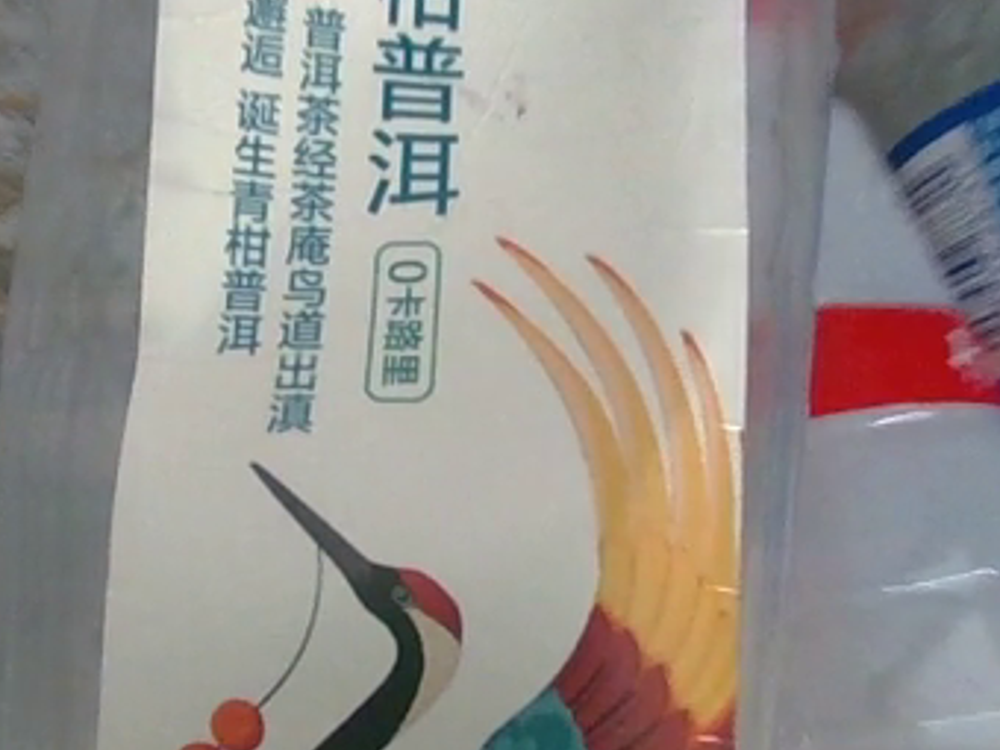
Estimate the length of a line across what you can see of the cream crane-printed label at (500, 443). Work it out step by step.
True size: about 3.9 cm
Edges: (127, 433), (736, 450)
Size in pixels = sqrt((736 - 127)^2 + (450 - 433)^2) = 609 px
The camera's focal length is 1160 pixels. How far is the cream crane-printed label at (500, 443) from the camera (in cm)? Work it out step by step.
Depth = focal length * true size / size in pixels = 1160 * 3.9 / 609 = 7.4 cm
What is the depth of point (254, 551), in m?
0.072
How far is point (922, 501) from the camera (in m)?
0.129
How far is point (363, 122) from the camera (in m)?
0.076
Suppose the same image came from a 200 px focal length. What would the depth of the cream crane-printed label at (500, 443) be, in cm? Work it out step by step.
Depth = focal length * true size / size in pixels = 200 * 3.9 / 609 = 1.3 cm
